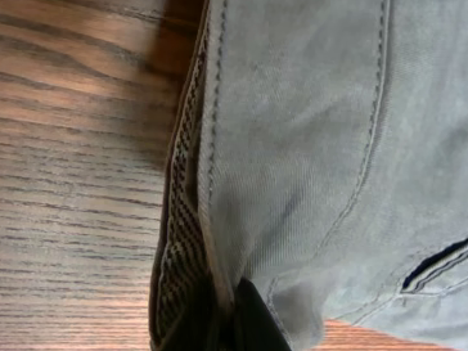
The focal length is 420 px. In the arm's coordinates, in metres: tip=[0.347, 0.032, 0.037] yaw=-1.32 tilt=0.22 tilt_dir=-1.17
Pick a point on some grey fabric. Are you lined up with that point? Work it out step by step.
Grey fabric: at (417, 166)
Where the gripper would land: (210, 246)
Error right in the image ~ 0.081 m
Error up in the image ~ 0.003 m
Image right, in the arm's axes = (cos(yaw), sin(yaw)) = (cos(-1.32), sin(-1.32)) = (0.248, -0.969)
Image up, in the arm's axes = (-sin(yaw), cos(yaw)) = (0.969, 0.248)
Move = error right * image right + error up * image up = 0.081 * (0.248, -0.969) + 0.003 * (0.969, 0.248) = (0.023, -0.078) m
Goal = tip + move = (0.347, 0.032) + (0.023, -0.078) = (0.370, -0.046) m
Length of the move = sqrt(0.023**2 + (-0.078)**2) = 0.081 m
Lined up (within 0.02 m)? 0.081 >= 0.02, so no
